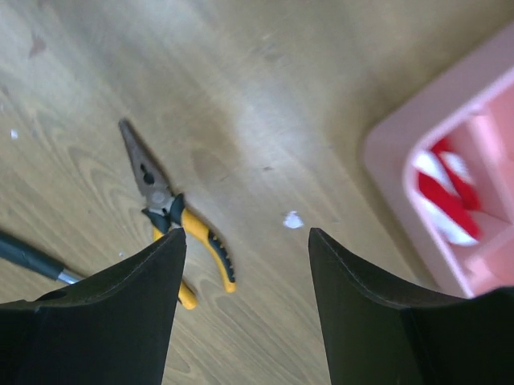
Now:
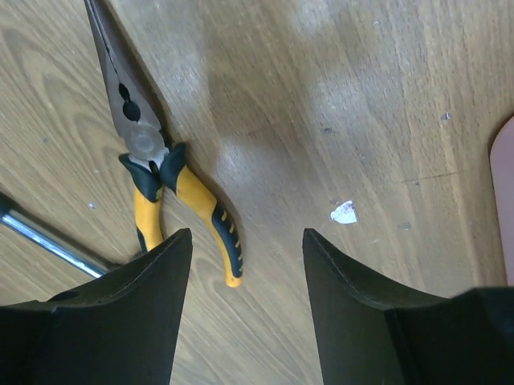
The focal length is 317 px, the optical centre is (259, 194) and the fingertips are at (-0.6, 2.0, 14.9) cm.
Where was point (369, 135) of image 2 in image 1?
[292, 166]
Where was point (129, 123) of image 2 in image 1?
[148, 186]
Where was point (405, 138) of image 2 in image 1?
[313, 164]
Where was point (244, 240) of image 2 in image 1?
[231, 254]
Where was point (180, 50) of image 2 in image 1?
[172, 140]
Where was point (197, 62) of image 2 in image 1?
[183, 144]
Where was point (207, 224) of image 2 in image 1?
[204, 244]
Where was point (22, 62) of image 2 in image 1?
[78, 164]
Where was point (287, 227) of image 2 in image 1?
[258, 239]
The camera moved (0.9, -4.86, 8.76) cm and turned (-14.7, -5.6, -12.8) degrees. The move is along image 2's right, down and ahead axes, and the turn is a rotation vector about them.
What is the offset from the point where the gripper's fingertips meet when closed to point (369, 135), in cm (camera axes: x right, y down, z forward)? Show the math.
In image 1: (292, 166)
Lens distortion: small
With the camera's turn undone = (292, 166) rotated by (14.7, 5.6, 12.8) degrees = (342, 92)
Disparity in y = 92 − 135 = -43 px
Pixels from centre = 92 − 194 = -102 px
Depth = (focal length × move down − pixels from centre × move ahead) ÷ disparity = (317 × (-4.86) − (-102) × 8.76) ÷ (-43) = (-1540.62 − (-893.52)) ÷ (-43) = -647.1 ÷ (-43) = 15.0 cm
Right of the camera = (x − centre x) × depth ÷ focal length = (369 − 259) × 15.0 ÷ 317 = 5.2 cm
Down from the camera = (y − centre y) × depth ÷ focal length = (135 − 194) × 15.0 ÷ 317 = -2.8 cm
Offset = (right, down, depth) − fingertips = (5.2, -2.8, 15.0) − (-0.6, 2.0, 14.9) = (5.8, -4.8, 0.1) cm
Would the fingertips close on that exact spot? no
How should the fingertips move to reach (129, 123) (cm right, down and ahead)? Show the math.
In image 1: (148, 186)
Lens distortion: small
With the camera's turn undone = (148, 186) rotated by (14.7, 5.6, 12.8) degrees = (191, 82)
Disparity in x = 191 − 129 = 62 px
Pixels from centre = 191 − 259 = -68 px
Depth = (focal length × move right − pixels from centre × move ahead) ÷ disparity = (317 × 0.9 − (-68) × 8.76) ÷ 62 = (285.3 − (-595.68)) ÷ 62 = 880.98 ÷ 62 = 14.2 cm
Right of the camera = (x − centre x) × depth ÷ focal length = (129 − 259) × 14.2 ÷ 317 = -5.8 cm
Down from the camera = (y − centre y) × depth ÷ focal length = (123 − 194) × 14.2 ÷ 317 = -3.2 cm
Offset = (right, down, depth) − fingertips = (-5.8, -3.2, 14.2) − (-0.6, 2.0, 14.9) = (-5.2, -5.2, -0.7) cm
Would the fingertips close on that exact spot? no
